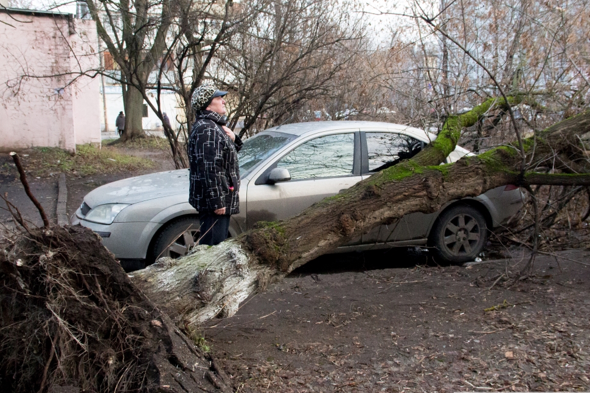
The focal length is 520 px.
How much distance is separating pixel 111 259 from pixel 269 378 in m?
1.21

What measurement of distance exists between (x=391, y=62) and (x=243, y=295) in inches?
279

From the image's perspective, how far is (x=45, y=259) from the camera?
2739 mm

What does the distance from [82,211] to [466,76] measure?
5.06 metres

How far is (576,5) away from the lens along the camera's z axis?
733 cm

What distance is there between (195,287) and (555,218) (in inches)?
171

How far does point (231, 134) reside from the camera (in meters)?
4.86

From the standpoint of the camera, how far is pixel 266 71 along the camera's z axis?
820cm

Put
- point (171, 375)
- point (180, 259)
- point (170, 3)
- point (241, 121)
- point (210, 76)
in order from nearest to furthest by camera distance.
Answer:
point (171, 375)
point (180, 259)
point (170, 3)
point (210, 76)
point (241, 121)

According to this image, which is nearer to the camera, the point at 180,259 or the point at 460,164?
the point at 180,259

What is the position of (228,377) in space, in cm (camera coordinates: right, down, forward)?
(-39, 106, 304)

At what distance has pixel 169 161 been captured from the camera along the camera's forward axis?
13.8 metres

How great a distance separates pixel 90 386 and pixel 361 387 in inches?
61.0

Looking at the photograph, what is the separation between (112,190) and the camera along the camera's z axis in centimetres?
544

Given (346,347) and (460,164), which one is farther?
(460,164)

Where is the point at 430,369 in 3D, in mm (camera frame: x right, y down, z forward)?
(869, 1110, 3369)

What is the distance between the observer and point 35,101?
12.3 m

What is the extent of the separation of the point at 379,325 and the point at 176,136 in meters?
5.20

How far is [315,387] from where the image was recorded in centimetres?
315

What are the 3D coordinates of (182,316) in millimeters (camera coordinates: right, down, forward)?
(-700, 751, 3238)

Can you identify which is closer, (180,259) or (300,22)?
(180,259)

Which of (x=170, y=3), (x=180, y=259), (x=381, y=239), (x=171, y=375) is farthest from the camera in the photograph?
(x=170, y=3)

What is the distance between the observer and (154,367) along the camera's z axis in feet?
8.90
